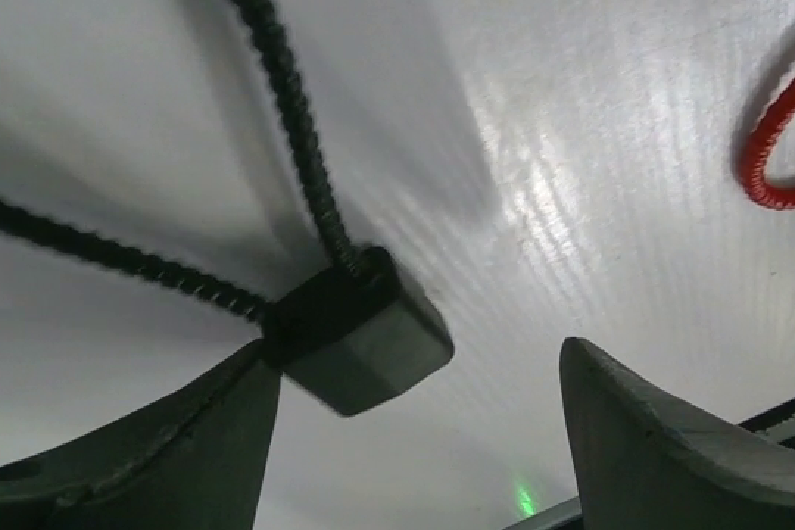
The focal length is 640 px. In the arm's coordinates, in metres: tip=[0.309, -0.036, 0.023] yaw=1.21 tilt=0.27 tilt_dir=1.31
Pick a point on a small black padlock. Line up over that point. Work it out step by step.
Small black padlock: at (358, 337)
Spot straight below the gripper: (419, 347)
Offset right in the image ≈ -0.015 m
Offset up in the image ≈ 0.014 m
Image right, in the arm's axes = (cos(yaw), sin(yaw)) = (cos(1.21), sin(1.21)) = (0.353, 0.936)
Image up, in the arm's axes = (-sin(yaw), cos(yaw)) = (-0.936, 0.353)
Move = offset right · image right + offset up · image up = -0.015 · (0.353, 0.936) + 0.014 · (-0.936, 0.353) = (-0.018, -0.009) m
New position = tip + move = (0.309, -0.036) + (-0.018, -0.009) = (0.291, -0.045) m
Length of the move = √((-0.018)² + (-0.009)²) = 0.02012 m
Lined up before moving (within 0.02 m)? 0.02012 ≥ 0.02, so no
